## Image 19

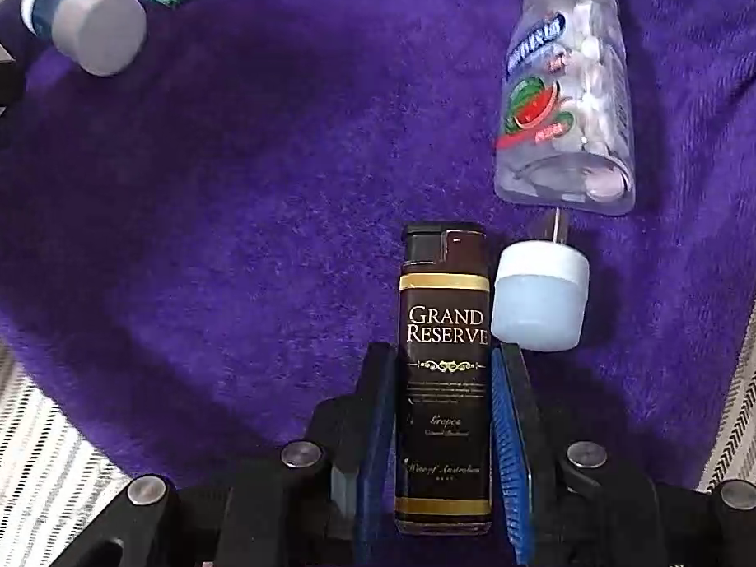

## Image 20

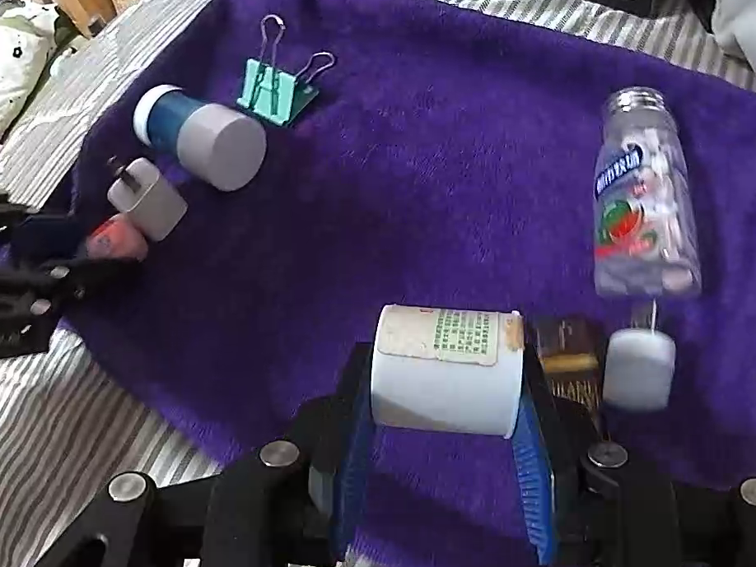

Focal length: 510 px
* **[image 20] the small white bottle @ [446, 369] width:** 3 centimetres
